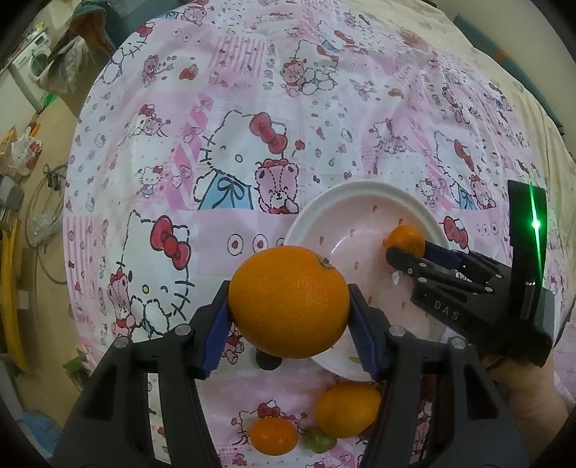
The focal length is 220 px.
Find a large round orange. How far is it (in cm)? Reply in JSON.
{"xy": [288, 299], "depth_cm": 8.7}
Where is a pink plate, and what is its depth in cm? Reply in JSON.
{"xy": [345, 225], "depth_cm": 22.3}
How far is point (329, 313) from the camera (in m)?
0.089
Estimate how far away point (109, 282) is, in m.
0.158
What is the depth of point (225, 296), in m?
0.100
